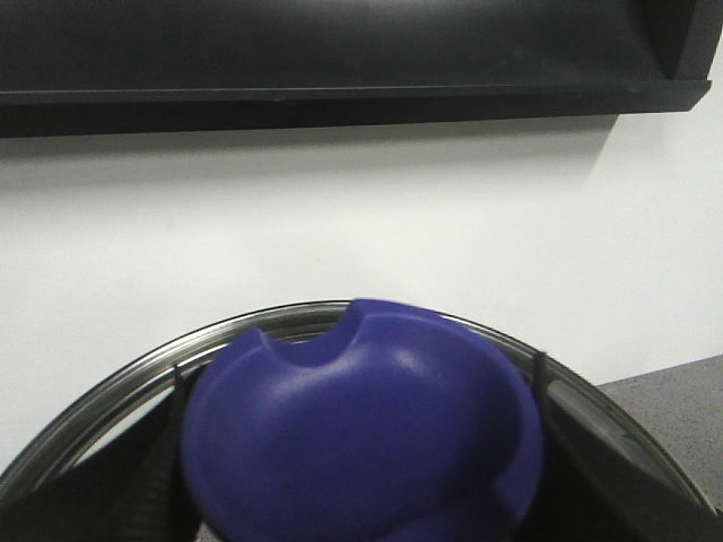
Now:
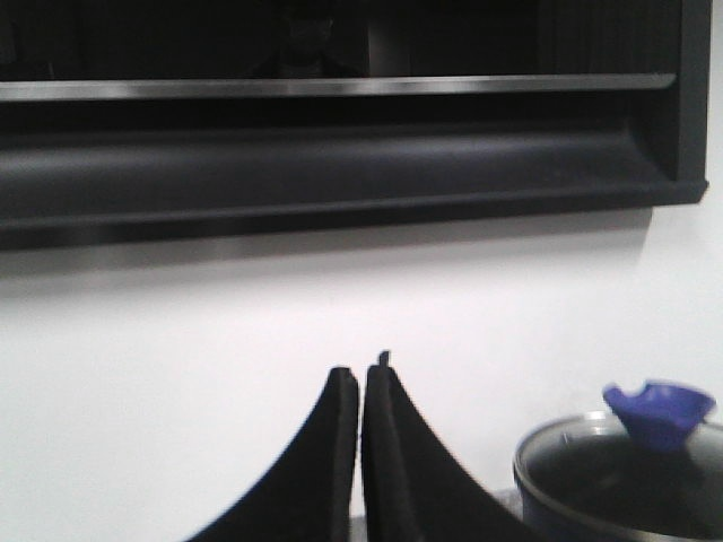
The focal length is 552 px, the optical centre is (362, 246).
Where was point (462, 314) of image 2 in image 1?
[363, 241]
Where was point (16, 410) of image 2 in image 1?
out of view
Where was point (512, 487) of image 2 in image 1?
hidden
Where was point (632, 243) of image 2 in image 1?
[586, 149]
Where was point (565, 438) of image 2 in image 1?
hidden
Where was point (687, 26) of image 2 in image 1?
out of view
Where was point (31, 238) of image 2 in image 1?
out of view
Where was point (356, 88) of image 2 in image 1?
out of view
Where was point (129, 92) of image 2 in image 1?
out of view
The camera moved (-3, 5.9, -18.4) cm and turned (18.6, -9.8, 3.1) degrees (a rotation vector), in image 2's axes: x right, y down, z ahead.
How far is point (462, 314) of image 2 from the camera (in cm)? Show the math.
In image 1: (363, 241)
Lens distortion: small
Corrected for the turn = (363, 241) rotated by (-18.6, 9.8, -3.1) degrees = (467, 425)
Shift in y = 425 - 314 = 111 px
Pixels from centre = 425 - 246 = 179 px
Depth = (focal length * move down - pixels from centre * move ahead) / shift = (552 * 5.9 - 179 * (-18.4)) / 111 = (3256.8 - (-3293.6)) / 111 = 6550.4 / 111 = 59.0 cm
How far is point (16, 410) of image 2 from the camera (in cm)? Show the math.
In image 1: out of view, so can't triangulate
Depth by eye ≈ 50.2 cm
